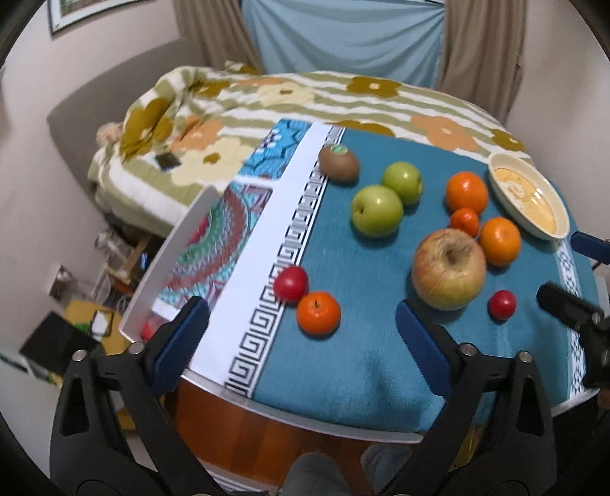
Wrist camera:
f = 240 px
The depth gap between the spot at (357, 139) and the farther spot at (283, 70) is 0.997m.
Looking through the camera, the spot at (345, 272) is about 0.226m away.
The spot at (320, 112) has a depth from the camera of 0.834m.
